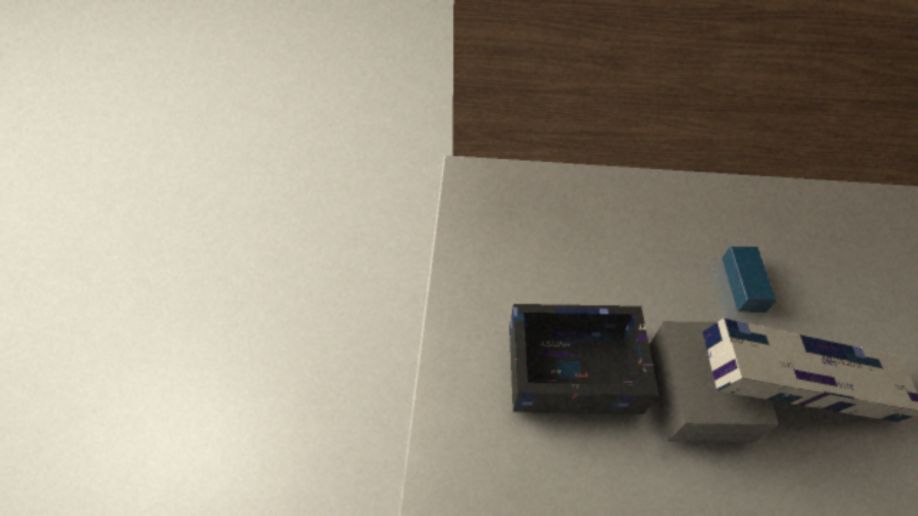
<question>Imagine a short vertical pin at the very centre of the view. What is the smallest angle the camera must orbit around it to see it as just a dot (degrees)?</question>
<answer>approximately 35°</answer>
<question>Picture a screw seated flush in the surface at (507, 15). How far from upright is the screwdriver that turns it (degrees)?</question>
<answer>approximately 90°</answer>
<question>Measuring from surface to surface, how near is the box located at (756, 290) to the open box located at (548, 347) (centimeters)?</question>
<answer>approximately 11 cm</answer>
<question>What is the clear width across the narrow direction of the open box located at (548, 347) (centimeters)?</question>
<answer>approximately 6 cm</answer>
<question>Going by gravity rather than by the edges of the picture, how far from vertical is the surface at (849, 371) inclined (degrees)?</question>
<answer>approximately 71°</answer>
